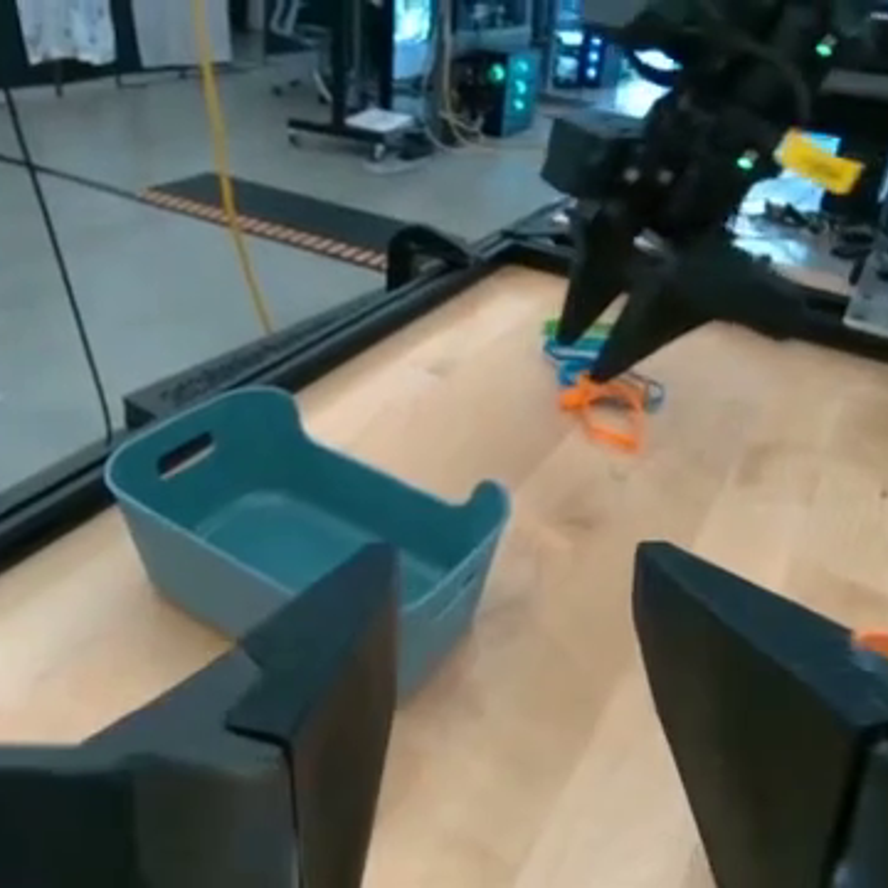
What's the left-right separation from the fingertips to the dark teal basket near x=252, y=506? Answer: 104 mm to the left.
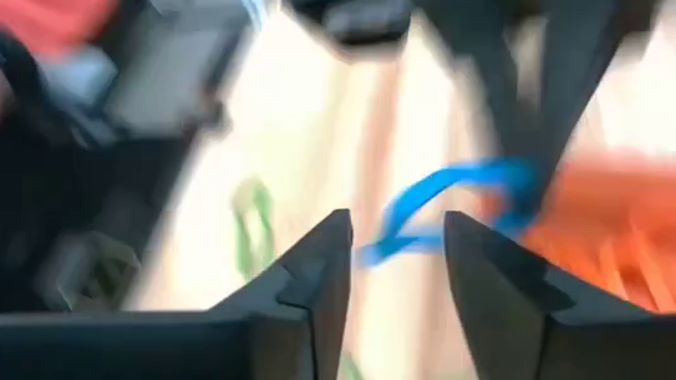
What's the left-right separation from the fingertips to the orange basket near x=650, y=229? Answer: 126 mm to the right.
